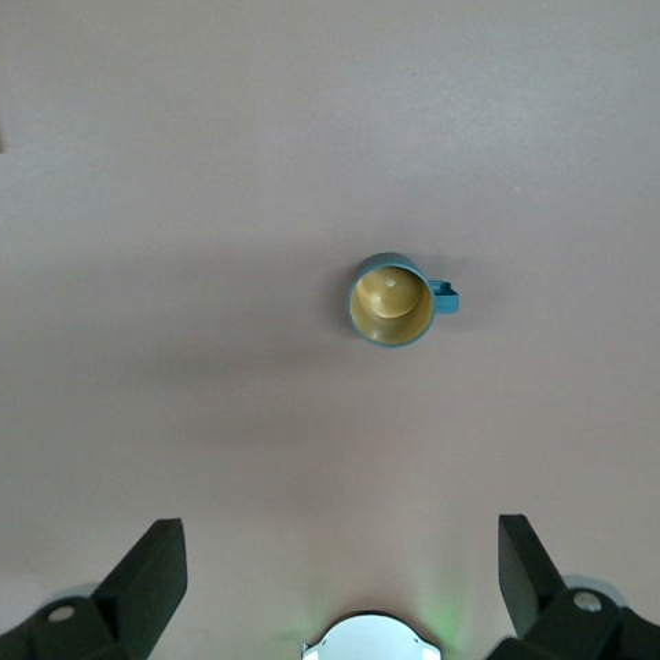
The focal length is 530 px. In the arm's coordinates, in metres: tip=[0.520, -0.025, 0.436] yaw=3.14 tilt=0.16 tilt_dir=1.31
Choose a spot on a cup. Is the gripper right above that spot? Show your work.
Cup: pixel (393, 303)
Going straight down, the gripper lands at: (379, 281)
Error right in the image ~ 0.015 m
Error up in the image ~ -0.023 m
Image right, in the arm's axes = (cos(yaw), sin(yaw)) = (cos(3.14), sin(3.14)) = (-1.000, 0.002)
Image up, in the arm's axes = (-sin(yaw), cos(yaw)) = (-0.002, -1.000)
Move = error right * image right + error up * image up = 0.015 * (-1.000, 0.002) + (-0.023) * (-0.002, -1.000) = (-0.015, 0.023) m
New position = tip + move = (0.520, -0.025) + (-0.015, 0.023) = (0.505, -0.002) m
Distance to move = sqrt((-0.015)**2 + 0.023**2) = 0.027 m
Lined up (within 0.02 m)? 0.027 >= 0.02, so no
